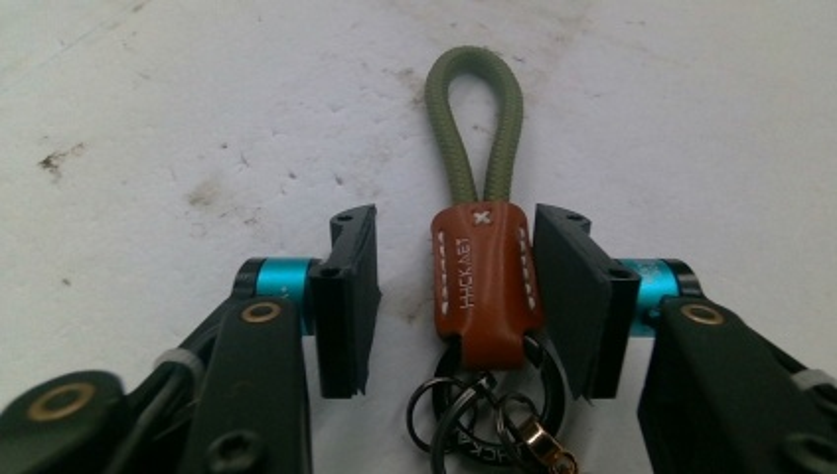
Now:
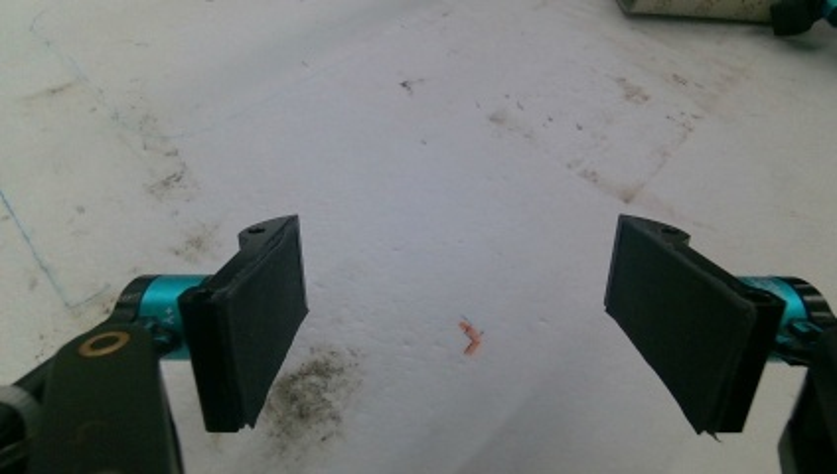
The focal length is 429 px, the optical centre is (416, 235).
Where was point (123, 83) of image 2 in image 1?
out of view
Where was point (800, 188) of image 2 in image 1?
[669, 216]
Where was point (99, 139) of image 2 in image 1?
out of view
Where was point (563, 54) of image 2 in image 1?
[321, 44]
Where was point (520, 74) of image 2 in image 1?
[248, 96]
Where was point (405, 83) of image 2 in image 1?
[48, 160]
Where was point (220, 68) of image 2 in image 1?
out of view
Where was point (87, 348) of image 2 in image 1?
on the gripper
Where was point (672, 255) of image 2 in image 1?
on the gripper
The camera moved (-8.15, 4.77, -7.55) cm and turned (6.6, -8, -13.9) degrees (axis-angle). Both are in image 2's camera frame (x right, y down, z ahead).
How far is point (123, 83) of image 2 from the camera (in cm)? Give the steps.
Same point in image 1: out of view, so can't triangulate
Depth by eye: about 21.9 cm
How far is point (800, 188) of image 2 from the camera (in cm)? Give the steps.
Same point in image 1: (669, 216)
Lens distortion: small
Corrected for the turn = (669, 216) rotated by (-6.6, 8, 13.9) degrees = (751, 342)
Disparity in y = 342 - 188 = 154 px
Pixels from centre = 342 - 235 = 107 px
Depth = (focal length * move down - pixels from centre * move ahead) / disparity = (429 * 4.77 - 107 * (-7.55)) / 154 = (2046.33 - (-807.85)) / 154 = 2854.18 / 154 = 18.5 cm
